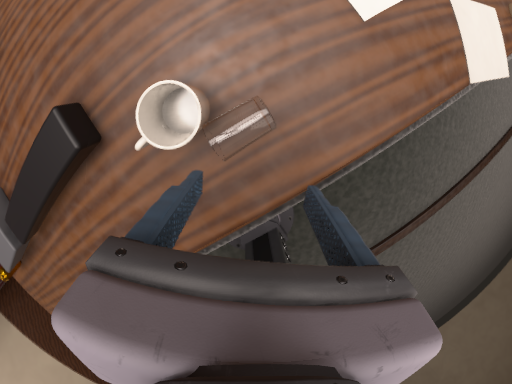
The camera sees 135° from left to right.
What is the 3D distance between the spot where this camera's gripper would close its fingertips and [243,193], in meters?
0.20

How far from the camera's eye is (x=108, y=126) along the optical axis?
327 millimetres

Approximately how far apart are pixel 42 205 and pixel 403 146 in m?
1.72

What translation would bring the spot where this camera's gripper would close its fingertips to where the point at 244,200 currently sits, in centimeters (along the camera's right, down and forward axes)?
(-2.0, 1.9, 20.1)

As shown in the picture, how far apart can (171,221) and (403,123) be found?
0.46 metres

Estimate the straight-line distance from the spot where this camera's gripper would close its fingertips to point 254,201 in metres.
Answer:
0.20

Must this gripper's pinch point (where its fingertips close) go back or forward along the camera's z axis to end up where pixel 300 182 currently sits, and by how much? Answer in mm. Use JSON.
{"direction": "forward", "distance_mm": 193}

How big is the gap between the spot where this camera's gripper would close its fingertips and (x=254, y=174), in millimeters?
183

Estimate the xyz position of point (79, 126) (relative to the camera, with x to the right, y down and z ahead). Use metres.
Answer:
(-0.304, -0.113, 0.276)

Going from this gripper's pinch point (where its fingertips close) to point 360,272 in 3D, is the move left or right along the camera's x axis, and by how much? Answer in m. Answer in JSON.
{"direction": "right", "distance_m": 0.044}

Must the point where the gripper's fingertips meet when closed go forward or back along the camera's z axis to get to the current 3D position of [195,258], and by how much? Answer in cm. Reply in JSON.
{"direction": "back", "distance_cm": 13.5}

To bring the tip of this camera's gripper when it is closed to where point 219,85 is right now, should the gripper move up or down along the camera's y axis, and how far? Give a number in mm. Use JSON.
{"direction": "up", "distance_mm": 170}

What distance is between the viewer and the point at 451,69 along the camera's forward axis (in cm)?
30.3

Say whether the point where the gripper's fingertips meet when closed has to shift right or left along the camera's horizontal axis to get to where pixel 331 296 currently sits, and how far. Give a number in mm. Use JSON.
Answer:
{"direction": "right", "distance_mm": 27}

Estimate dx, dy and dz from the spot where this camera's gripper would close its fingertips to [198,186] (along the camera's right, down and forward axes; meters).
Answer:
(-0.049, -0.002, -0.024)

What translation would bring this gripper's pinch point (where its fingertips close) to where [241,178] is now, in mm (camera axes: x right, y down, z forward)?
(-25, -22, 182)

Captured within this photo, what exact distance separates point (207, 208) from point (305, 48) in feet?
1.12

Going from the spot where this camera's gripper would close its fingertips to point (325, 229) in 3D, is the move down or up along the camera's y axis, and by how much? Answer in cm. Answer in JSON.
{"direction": "down", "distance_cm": 2.9}

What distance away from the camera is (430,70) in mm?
309

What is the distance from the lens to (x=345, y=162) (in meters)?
0.39
